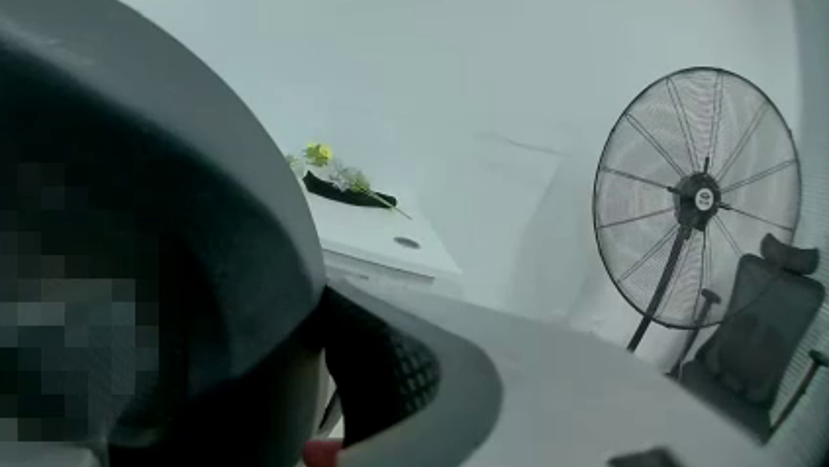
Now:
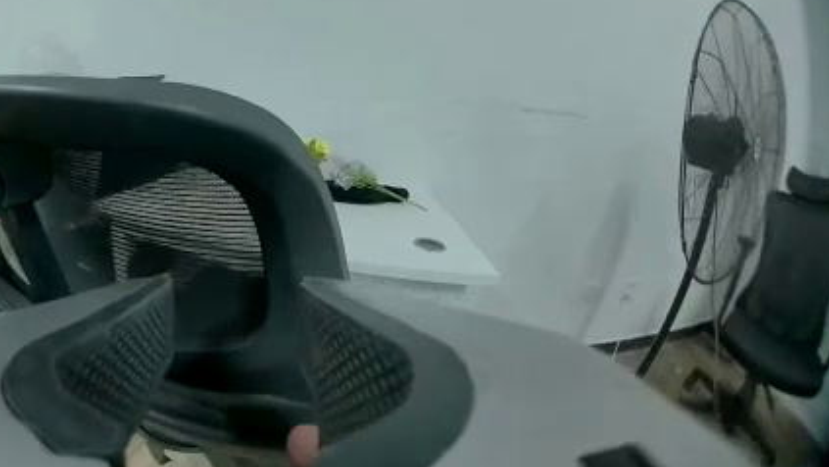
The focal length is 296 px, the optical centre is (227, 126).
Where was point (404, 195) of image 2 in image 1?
[392, 202]
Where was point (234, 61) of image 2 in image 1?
[256, 64]
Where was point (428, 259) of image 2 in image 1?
[403, 253]
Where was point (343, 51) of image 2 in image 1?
[356, 69]
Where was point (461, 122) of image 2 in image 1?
[452, 146]
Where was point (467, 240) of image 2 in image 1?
[440, 244]
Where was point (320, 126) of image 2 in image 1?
[322, 133]
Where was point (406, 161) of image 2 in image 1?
[398, 174]
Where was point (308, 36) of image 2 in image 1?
[326, 50]
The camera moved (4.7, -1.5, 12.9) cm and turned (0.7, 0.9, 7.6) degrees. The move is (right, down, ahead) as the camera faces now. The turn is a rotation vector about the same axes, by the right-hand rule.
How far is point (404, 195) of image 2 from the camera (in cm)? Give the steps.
In image 1: (392, 202)
Lens distortion: too large to triangulate
Depth: about 88.6 cm
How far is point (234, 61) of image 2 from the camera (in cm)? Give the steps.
In image 1: (256, 64)
Lens distortion: small
Without the rotation = (256, 64) rotated by (-0.7, -0.9, -7.6) degrees = (243, 65)
Disparity in x = 243 - 234 = 9 px, too small to triangulate
Depth: about 125.1 cm
